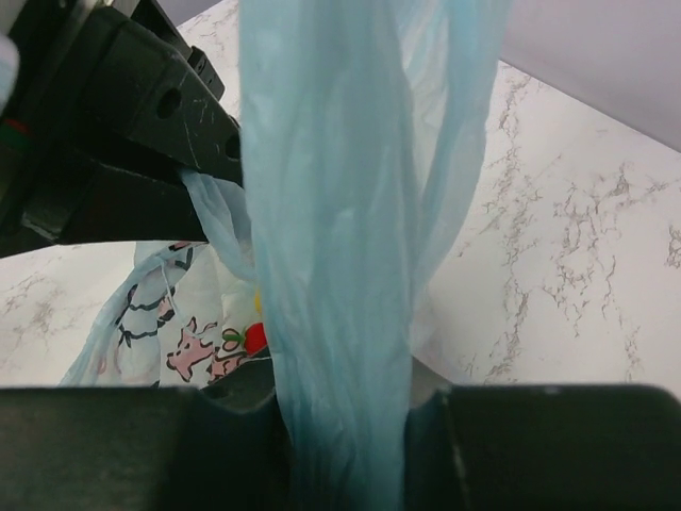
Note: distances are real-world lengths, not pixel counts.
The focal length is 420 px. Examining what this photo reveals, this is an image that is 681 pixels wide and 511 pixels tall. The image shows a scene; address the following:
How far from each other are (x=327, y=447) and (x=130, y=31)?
0.09 m

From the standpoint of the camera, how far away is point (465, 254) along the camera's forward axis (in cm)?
42.3

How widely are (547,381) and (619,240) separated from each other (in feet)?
0.56

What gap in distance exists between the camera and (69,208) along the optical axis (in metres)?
0.09

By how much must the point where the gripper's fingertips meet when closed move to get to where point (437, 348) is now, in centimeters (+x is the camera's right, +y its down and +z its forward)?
(9.3, 6.4, 23.1)

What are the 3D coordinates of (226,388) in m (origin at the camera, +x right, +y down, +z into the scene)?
(-0.021, 0.025, 0.078)

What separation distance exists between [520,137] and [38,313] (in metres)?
0.57

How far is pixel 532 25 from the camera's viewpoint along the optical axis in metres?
0.51

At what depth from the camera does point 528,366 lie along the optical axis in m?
0.36

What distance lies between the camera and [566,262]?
408 millimetres

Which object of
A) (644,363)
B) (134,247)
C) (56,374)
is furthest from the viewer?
(134,247)

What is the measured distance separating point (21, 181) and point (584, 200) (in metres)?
0.48

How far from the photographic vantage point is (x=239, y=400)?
0.227 feet

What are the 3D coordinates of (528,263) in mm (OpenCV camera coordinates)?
(188, 7, 411)

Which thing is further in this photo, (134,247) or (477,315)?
(134,247)

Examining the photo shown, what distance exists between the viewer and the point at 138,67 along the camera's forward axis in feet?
0.28

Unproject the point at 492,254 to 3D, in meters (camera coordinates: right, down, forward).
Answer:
(0.155, -0.001, 0.420)

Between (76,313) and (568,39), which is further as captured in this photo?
(568,39)

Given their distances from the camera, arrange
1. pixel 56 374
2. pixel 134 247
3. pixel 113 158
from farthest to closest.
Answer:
1. pixel 134 247
2. pixel 56 374
3. pixel 113 158

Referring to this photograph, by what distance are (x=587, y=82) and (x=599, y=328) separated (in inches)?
12.48

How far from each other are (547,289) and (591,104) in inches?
10.73

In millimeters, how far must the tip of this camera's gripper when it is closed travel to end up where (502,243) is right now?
326

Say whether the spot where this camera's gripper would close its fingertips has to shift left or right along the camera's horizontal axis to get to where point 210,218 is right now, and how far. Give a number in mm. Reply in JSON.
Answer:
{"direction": "left", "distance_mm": 38}

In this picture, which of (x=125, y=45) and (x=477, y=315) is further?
(x=477, y=315)

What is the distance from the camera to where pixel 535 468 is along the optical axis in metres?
0.03

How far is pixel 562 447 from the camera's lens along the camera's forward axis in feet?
0.10

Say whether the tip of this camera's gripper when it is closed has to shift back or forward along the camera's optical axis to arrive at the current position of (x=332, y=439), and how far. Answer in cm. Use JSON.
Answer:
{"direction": "back", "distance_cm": 7.7}
